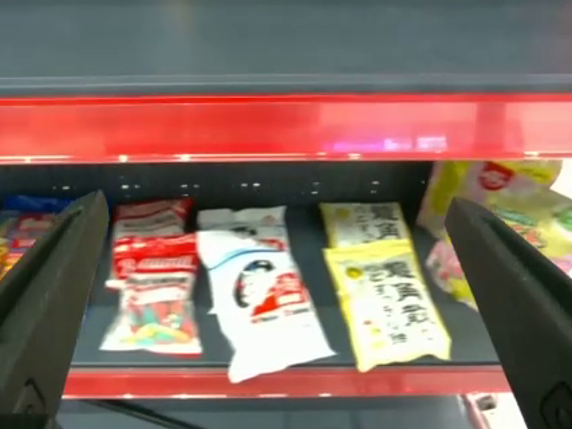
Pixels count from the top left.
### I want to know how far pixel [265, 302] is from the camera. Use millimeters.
Pixel [265, 302] has a depth from the camera of 554 millimeters.

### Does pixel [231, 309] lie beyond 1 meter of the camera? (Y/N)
N.

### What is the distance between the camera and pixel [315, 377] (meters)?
Pixel [315, 377] is at a depth of 0.541 meters.

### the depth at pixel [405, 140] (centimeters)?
Measured from the camera, pixel [405, 140] is 26.5 centimeters away.

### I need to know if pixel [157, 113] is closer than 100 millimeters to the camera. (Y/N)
N.

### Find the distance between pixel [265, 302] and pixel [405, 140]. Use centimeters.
Going straight from pixel [265, 302] to pixel [405, 140] covers 34.1 centimeters.

